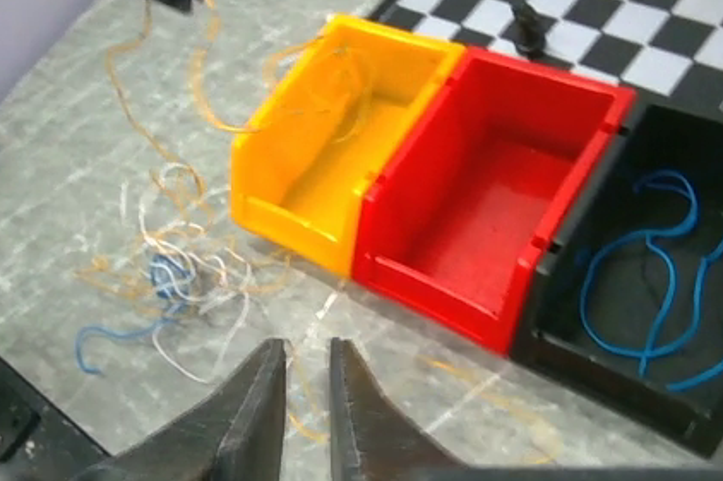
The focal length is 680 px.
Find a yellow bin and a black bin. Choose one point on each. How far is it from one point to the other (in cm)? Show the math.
Yellow bin: at (322, 136), depth ≈ 57.0 cm
Black bin: at (691, 187), depth ≈ 43.9 cm
Difference in the image plane ≈ 25.0 cm
Depth difference = 57.0 - 43.9 = 13.1 cm
Distance = sqrt(difference in the image plane^2 + depth difference^2) = sqrt(25.0^2 + 13.1^2) = 28.2 cm
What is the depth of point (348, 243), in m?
0.461
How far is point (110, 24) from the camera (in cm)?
76.6
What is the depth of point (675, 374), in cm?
40.0
